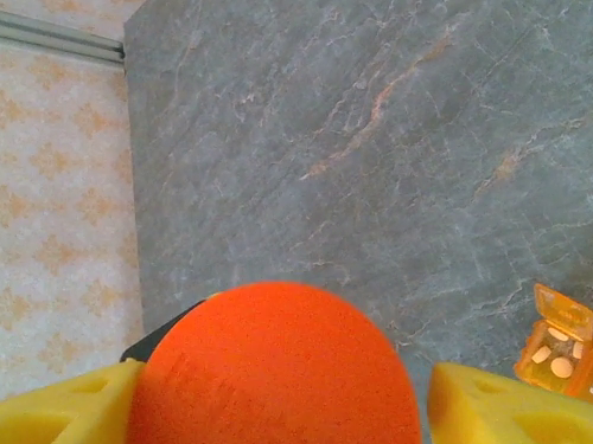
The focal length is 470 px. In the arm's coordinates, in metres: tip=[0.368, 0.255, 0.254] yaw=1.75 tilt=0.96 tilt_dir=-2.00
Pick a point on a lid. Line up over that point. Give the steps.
Lid: at (575, 319)
Going straight down, the gripper lands at: (291, 385)
Gap right in the image ~ -0.011 m (measured in the arm's xy plane; from this camera angle, the point appears right of the landing spot)
Gap up in the image ~ -0.014 m (measured in the arm's xy plane; from this camera angle, the point appears above the landing spot)
Image right, in the arm's axes = (cos(yaw), sin(yaw)) = (cos(1.75), sin(1.75)) = (-0.178, 0.984)
Image up, in the arm's axes = (-sin(yaw), cos(yaw)) = (-0.984, -0.178)
Move = gap right * image right + gap up * image up = -0.011 * (-0.178, 0.984) + (-0.014) * (-0.984, -0.178) = (0.016, -0.008) m
Goal = tip + move = (0.368, 0.255) + (0.016, -0.008) = (0.384, 0.247) m
Distance to move = sqrt(0.016**2 + (-0.008)**2) = 0.018 m
Lined up to begin with (within 0.02 m)? 0.018 < 0.02, so yes
